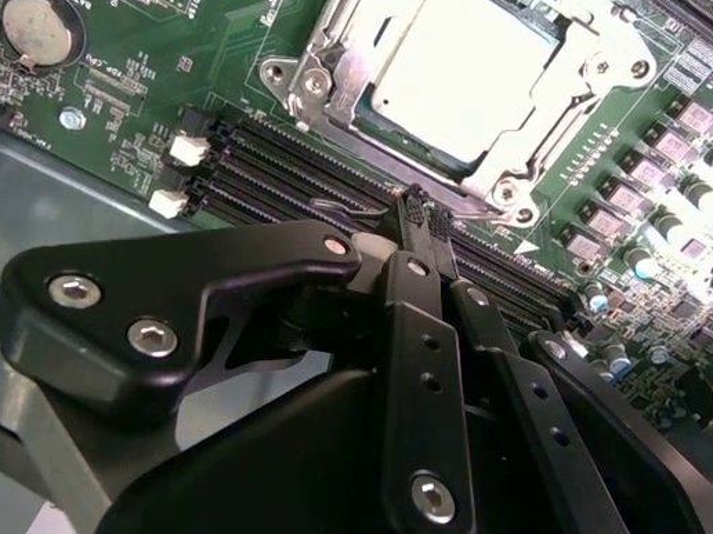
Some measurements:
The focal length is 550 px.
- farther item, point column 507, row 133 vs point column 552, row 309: point column 552, row 309
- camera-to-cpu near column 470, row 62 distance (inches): 6.1
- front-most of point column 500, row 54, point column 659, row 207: point column 500, row 54
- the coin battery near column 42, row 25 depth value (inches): 6.3
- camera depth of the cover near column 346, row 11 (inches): 5.9
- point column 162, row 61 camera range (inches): 6.6
